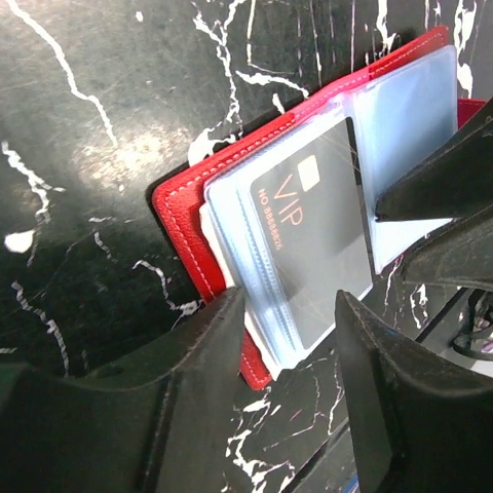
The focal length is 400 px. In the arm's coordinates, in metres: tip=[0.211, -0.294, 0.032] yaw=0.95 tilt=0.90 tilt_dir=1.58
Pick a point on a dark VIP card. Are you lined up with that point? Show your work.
Dark VIP card: at (306, 200)
Where the gripper would land if lowered straight down: (275, 292)
Offset right in the image ≈ 0.014 m
Offset up in the image ≈ 0.033 m
Image right, in the arm's axes = (cos(yaw), sin(yaw)) = (cos(0.95), sin(0.95)) = (0.582, 0.813)
Image up, in the arm's axes = (-sin(yaw), cos(yaw)) = (-0.813, 0.582)
Move = offset right · image right + offset up · image up = 0.014 · (0.582, 0.813) + 0.033 · (-0.813, 0.582) = (-0.019, 0.031) m
Goal = tip + move = (0.211, -0.294) + (-0.019, 0.031) = (0.192, -0.263) m
Distance to move = √((-0.019)² + 0.031²) = 0.036 m
Lined up (within 0.02 m)? 0.036 ≥ 0.02, so no
